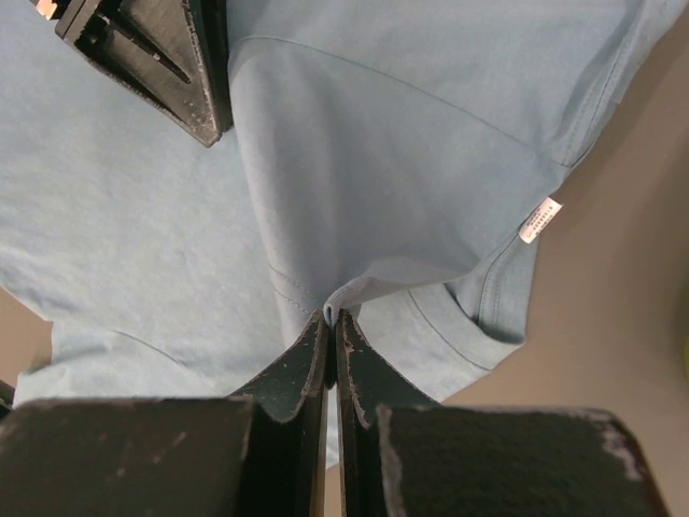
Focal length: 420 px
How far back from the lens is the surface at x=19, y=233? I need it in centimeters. Approx. 32.2 cm.
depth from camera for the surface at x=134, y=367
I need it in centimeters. Approx. 32.1 cm.
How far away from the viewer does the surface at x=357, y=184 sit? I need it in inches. Approx. 9.9 in.
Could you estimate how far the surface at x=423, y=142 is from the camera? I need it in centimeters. Approx. 24.7 cm.
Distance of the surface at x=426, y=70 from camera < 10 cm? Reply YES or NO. NO.
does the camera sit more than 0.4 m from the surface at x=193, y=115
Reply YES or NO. NO.
